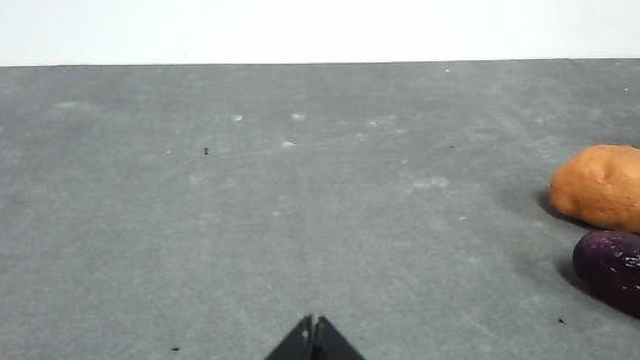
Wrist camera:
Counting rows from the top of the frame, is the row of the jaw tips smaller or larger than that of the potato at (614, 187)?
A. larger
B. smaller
A.
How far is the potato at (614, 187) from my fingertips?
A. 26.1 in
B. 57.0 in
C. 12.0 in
C.
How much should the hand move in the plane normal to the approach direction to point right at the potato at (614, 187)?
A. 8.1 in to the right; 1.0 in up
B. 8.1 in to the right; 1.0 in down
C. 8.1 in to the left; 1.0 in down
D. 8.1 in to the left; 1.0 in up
B.
